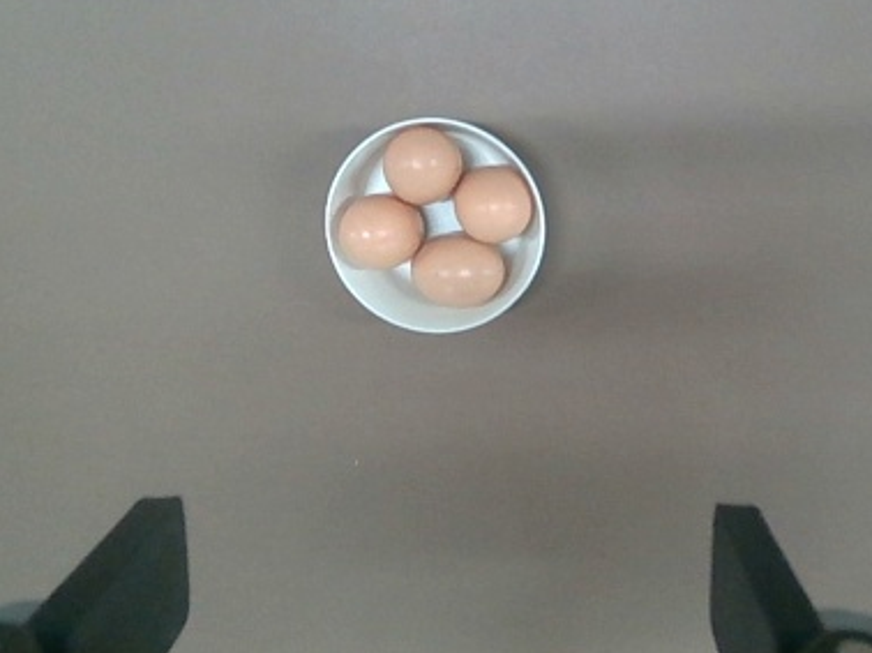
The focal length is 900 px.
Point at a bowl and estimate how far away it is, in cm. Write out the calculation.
Pixel: (386, 289)
Opposite edges: (326, 226), (545, 226)
Apparent size = 545 - 326 = 219 px
Physical size ≈ 12.1 cm
Depth = focal length · physical size / apparent size = 900 · 12.1 / 219 = 49.7 cm
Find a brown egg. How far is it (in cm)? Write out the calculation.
Pixel: (457, 271)
Opposite edges: (411, 269), (504, 269)
Apparent size = 504 - 411 = 93 px
Physical size ≈ 5.0 cm
Depth = focal length · physical size / apparent size = 900 · 5.0 / 93 = 48.4 cm
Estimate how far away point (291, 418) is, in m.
0.560
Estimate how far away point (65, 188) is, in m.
0.535
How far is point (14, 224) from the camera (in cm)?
54.2
